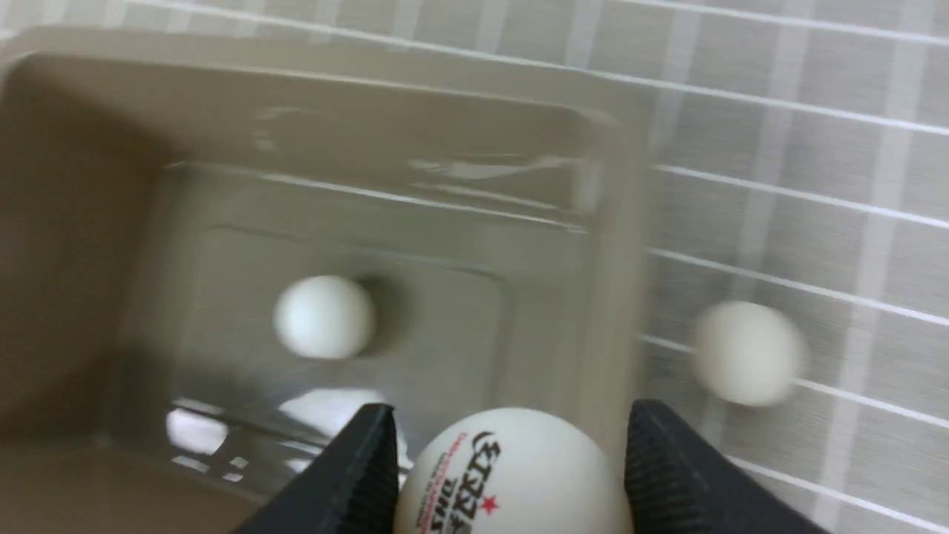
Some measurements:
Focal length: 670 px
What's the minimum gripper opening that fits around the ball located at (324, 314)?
4.5 centimeters

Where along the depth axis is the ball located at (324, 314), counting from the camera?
29.5 centimeters

